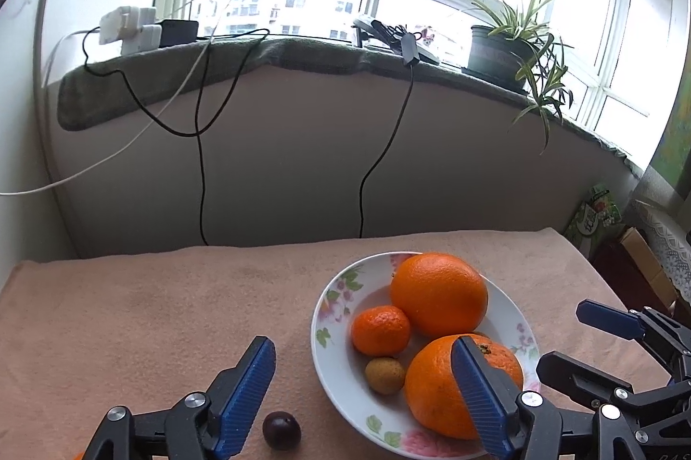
Is it wrong to say the potted plant at column 533, row 54 isn't to the right of the tangerine at column 381, row 332? Format: JSON
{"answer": "yes"}
To place a cup beside the potted plant at column 533, row 54 on the side away from the tangerine at column 381, row 332, should it go left or right of the potted plant at column 533, row 54 in the image? Format: JSON
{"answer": "right"}
Is `depth(the potted plant at column 533, row 54) - depth(the tangerine at column 381, row 332)` positive or negative? Format: JSON
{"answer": "positive"}
